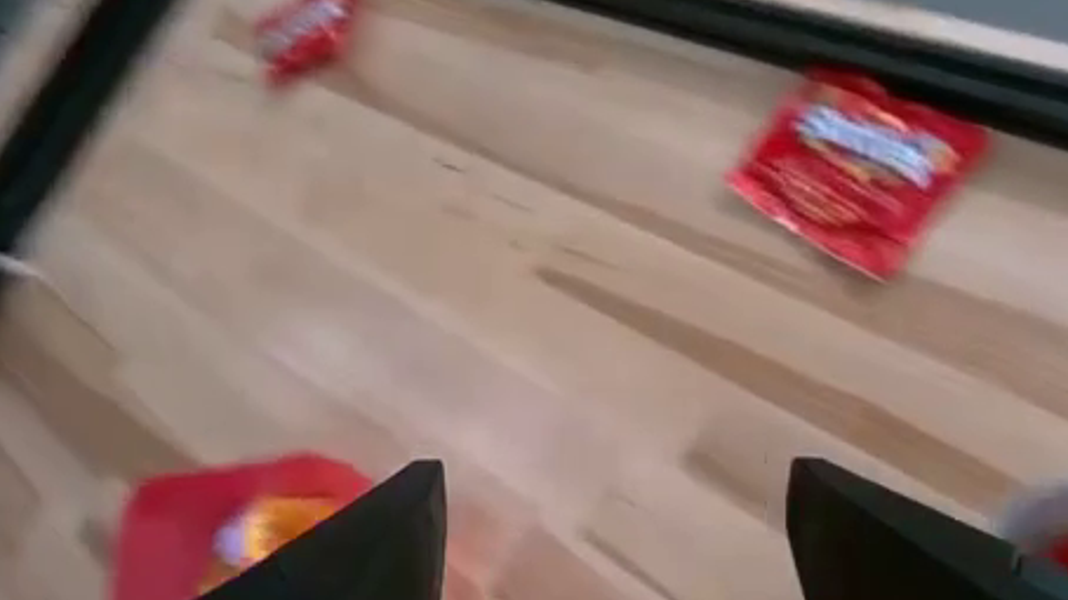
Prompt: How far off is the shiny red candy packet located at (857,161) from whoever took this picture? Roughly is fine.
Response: approximately 32 cm

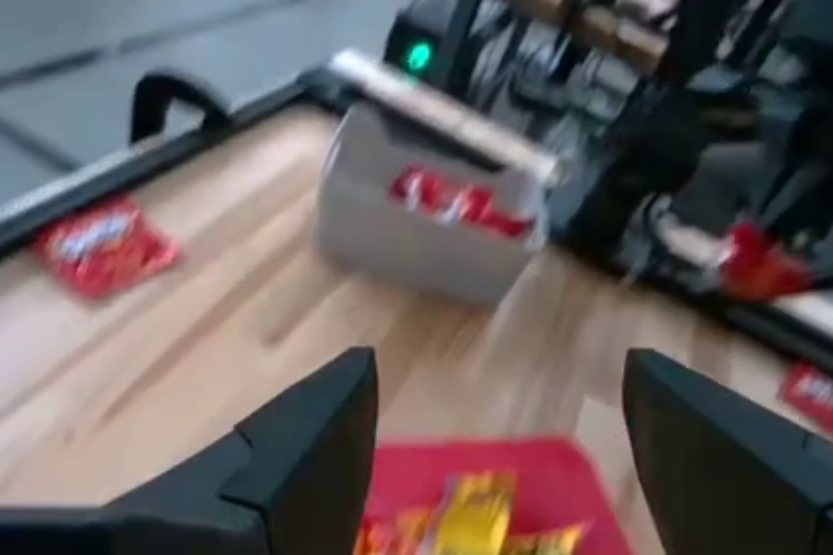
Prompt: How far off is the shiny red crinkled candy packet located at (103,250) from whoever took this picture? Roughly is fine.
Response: approximately 47 cm

